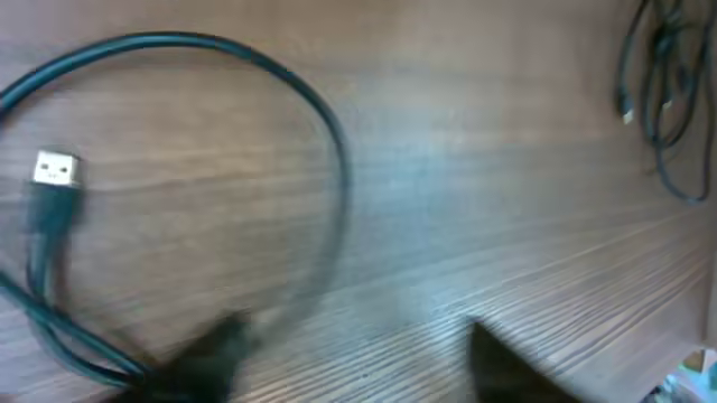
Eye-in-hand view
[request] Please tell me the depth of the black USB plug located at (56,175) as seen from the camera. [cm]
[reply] Approx. 14.9 cm.
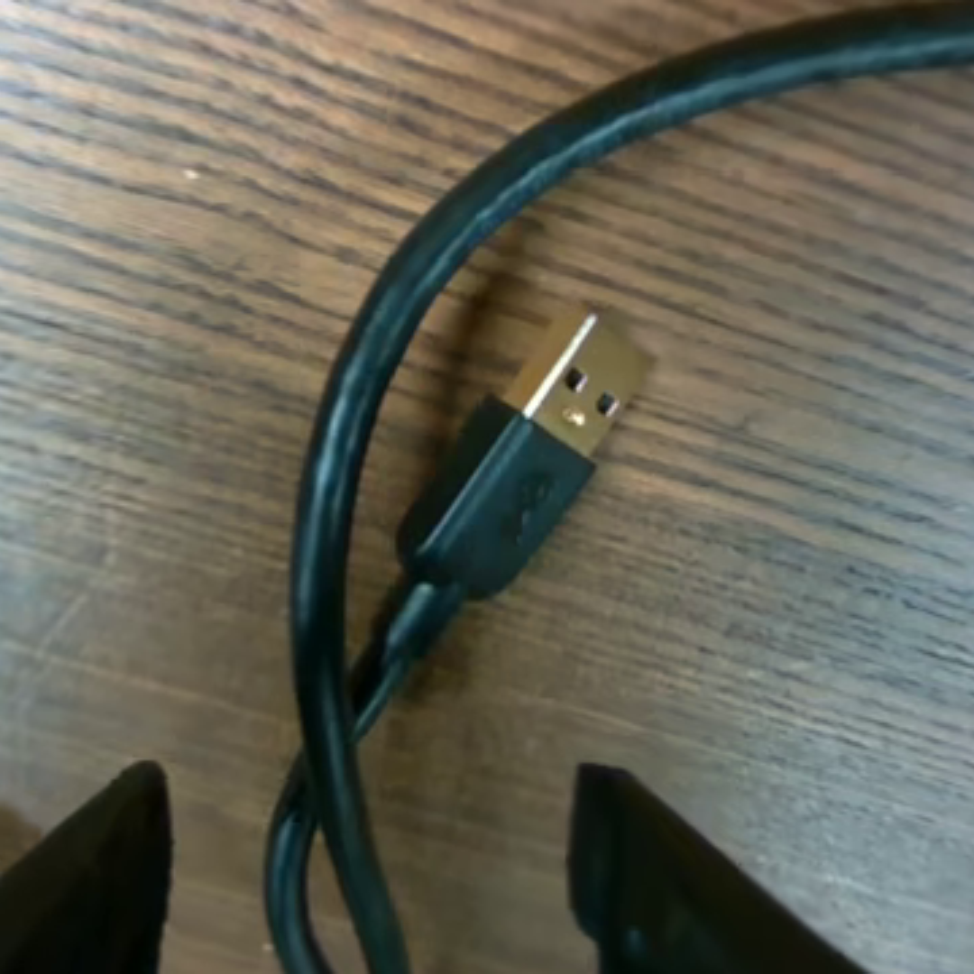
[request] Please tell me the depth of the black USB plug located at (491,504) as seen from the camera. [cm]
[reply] Approx. 9.4 cm.
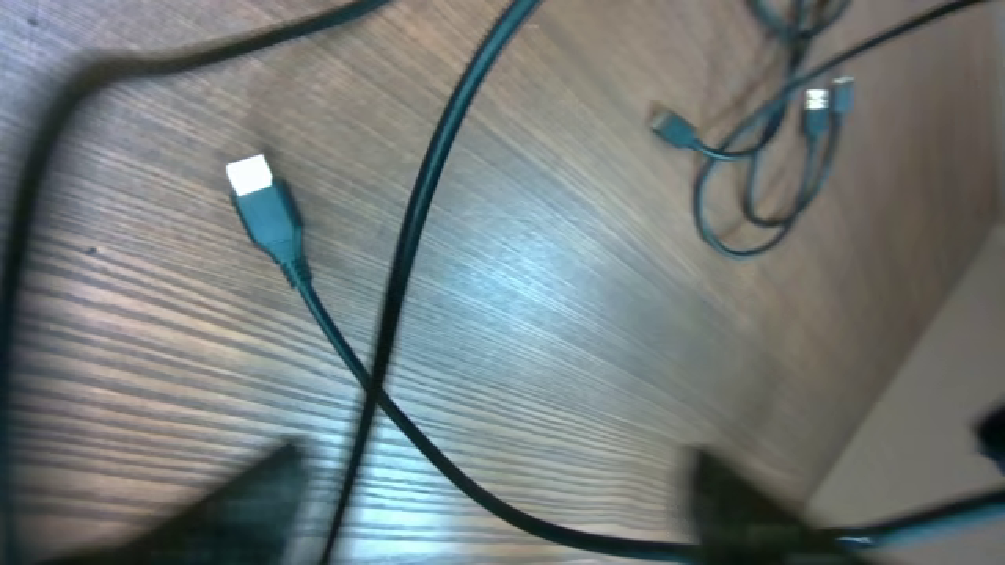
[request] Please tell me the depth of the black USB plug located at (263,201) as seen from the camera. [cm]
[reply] Approx. 19.1 cm.
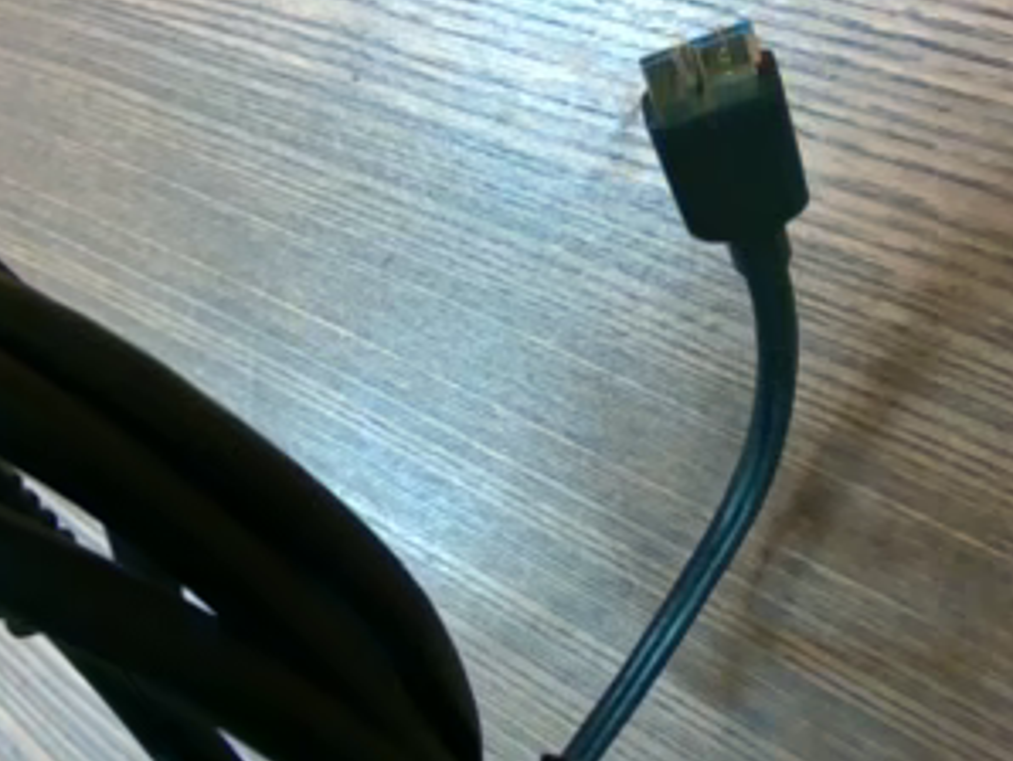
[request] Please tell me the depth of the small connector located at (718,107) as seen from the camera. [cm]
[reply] Approx. 11.5 cm.
